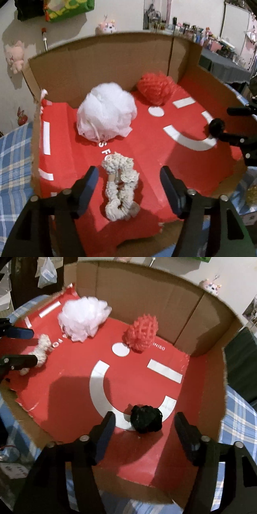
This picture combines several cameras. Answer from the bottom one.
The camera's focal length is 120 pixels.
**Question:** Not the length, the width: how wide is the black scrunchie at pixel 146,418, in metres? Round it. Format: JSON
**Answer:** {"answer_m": 0.04}

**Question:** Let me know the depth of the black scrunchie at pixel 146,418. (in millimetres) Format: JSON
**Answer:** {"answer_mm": 131}

